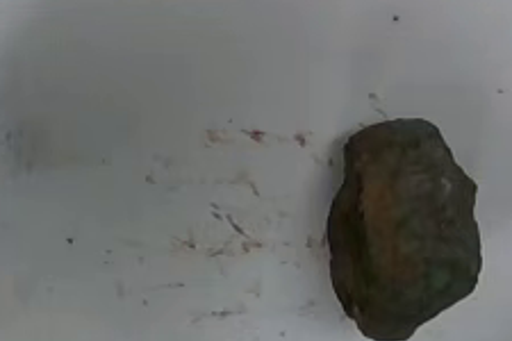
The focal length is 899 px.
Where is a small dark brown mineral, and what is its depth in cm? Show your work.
Position in the image: (406, 228)
Endpoints: (395, 119), (411, 335)
Size in the image = sqrt((411 - 395)**2 + (335 - 119)**2) = 217 px
True size ~ 3.0 cm
Depth = focal length * true size / size in the image = 899 * 3.0 / 217 = 12.4 cm
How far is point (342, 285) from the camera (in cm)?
12.9
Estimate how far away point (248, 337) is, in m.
0.14
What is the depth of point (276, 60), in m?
0.12
